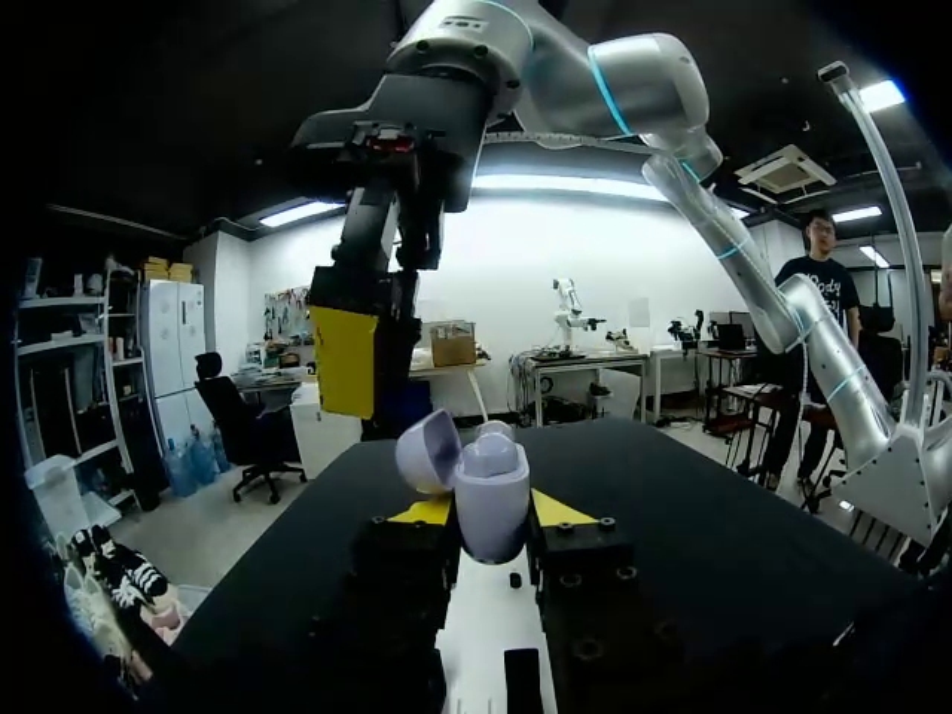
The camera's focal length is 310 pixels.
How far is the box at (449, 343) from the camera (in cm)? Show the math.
Physical span ≈ 34.7 cm
Opposite edges: (432, 345), (475, 341)
Apparent span = √((475 - 432)² + (345 - 341)²) = 43 px
Distance from the camera = focal length × physical span / apparent span = 310 × 34.7 / 43 = 250.2 cm
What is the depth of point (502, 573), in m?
0.256
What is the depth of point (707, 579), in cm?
19.9
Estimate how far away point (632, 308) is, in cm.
283.2
